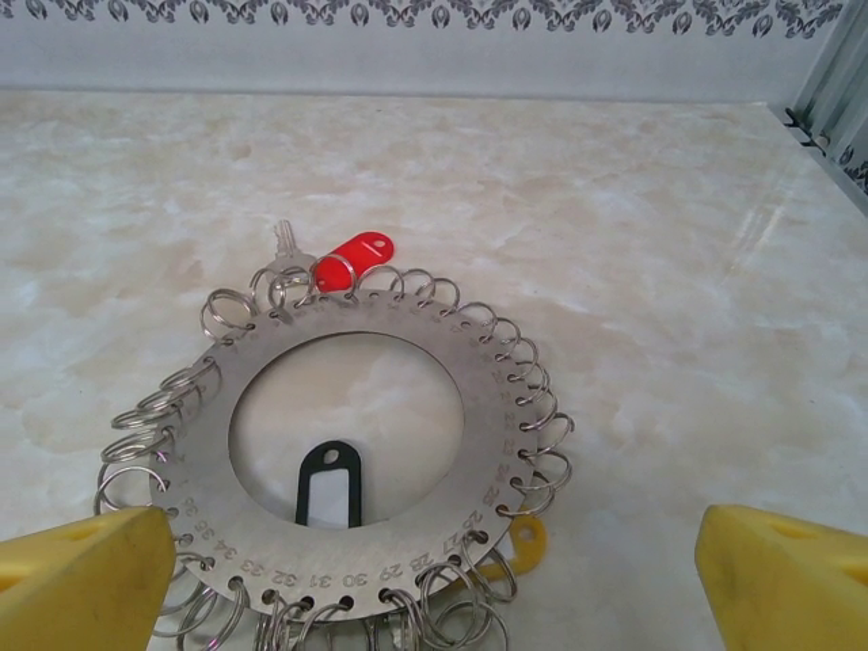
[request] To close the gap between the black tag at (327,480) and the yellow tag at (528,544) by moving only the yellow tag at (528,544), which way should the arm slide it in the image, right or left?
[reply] Left.
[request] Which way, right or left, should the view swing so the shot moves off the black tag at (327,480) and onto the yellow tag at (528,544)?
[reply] Right.
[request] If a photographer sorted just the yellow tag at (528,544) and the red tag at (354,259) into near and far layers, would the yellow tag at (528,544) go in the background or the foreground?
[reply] The foreground.
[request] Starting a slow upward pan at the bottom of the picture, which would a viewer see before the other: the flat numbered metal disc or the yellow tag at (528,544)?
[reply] The yellow tag.
